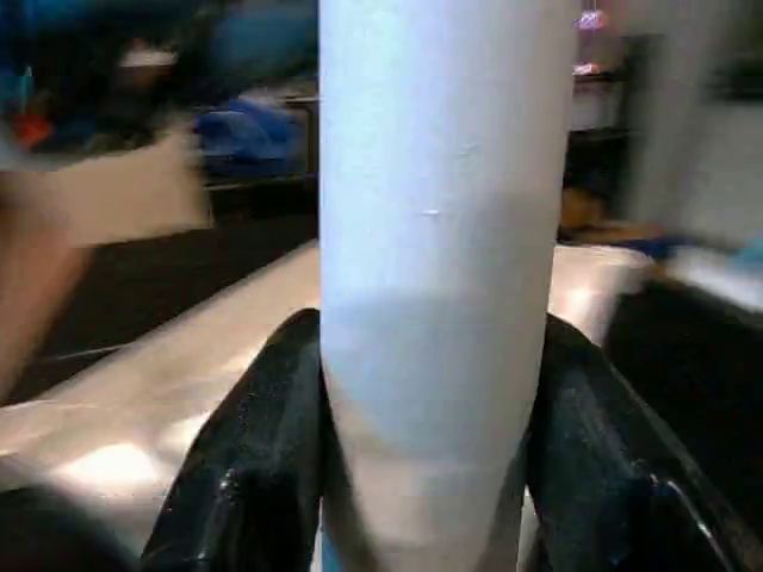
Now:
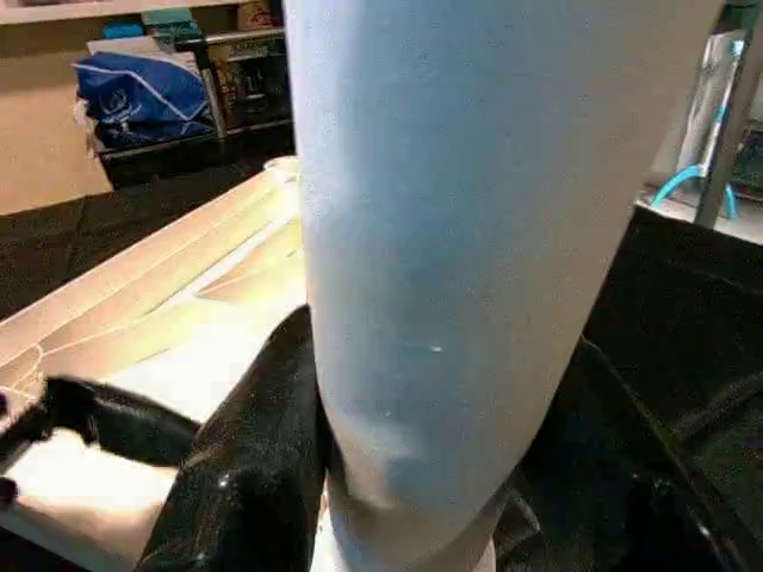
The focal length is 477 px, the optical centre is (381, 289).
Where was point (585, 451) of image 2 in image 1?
on the gripper
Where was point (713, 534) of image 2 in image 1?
on the gripper
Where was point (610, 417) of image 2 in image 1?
on the gripper
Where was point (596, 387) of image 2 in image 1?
on the gripper
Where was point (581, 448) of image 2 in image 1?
on the gripper
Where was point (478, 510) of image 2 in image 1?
on the gripper
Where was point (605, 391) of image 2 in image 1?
on the gripper
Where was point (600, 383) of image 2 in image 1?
on the gripper
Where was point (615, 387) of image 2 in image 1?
on the gripper
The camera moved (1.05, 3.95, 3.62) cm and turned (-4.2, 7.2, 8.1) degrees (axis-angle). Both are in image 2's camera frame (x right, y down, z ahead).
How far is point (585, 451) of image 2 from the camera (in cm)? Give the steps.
In image 1: it moves with the camera, so can't triangulate
Estimated depth ≈ 6.6 cm
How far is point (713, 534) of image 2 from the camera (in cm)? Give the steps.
In image 1: it moves with the camera, so can't triangulate
Estimated depth ≈ 5.1 cm
